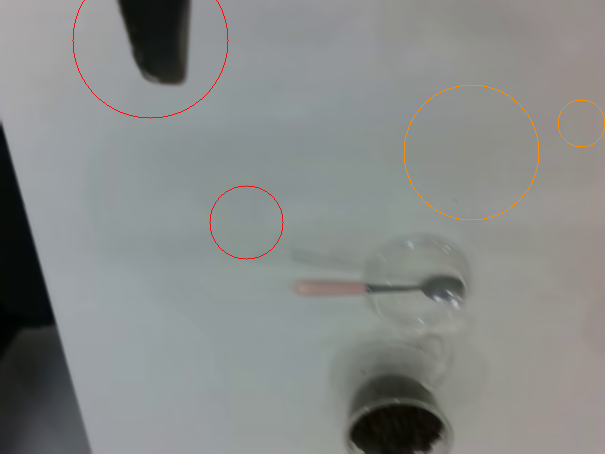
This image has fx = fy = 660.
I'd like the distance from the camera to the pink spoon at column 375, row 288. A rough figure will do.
55cm

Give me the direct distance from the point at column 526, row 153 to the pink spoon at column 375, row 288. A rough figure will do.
16cm

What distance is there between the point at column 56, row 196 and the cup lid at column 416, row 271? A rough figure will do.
29cm

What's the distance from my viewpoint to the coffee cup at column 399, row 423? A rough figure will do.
55cm

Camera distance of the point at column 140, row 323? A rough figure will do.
57cm

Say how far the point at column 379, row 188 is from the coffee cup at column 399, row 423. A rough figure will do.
20cm

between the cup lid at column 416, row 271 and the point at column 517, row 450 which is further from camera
The point at column 517, row 450

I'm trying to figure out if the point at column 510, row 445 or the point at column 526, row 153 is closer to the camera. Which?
The point at column 526, row 153

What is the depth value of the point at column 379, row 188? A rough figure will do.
50cm

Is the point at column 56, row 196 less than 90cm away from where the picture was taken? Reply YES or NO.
YES

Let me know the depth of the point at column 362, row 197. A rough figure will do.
51cm

